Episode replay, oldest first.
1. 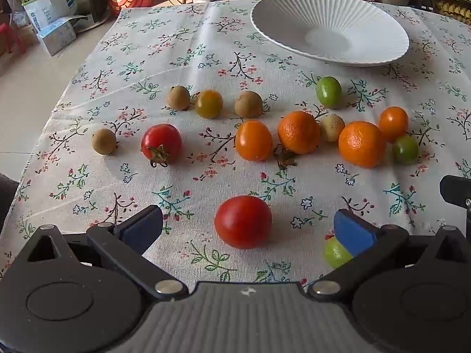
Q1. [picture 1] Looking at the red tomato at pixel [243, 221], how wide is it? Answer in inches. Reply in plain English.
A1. I'd put it at 1.6 inches.

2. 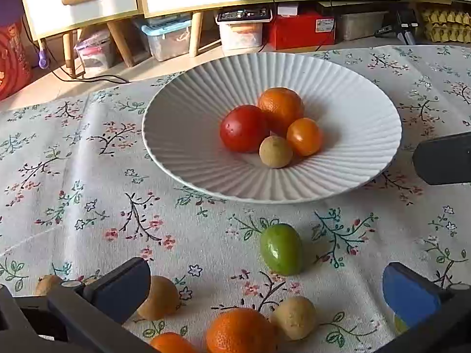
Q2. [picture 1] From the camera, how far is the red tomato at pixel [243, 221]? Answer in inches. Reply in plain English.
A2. About 6.6 inches.

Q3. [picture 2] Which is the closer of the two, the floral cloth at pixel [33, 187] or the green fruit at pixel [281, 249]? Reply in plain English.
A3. The green fruit.

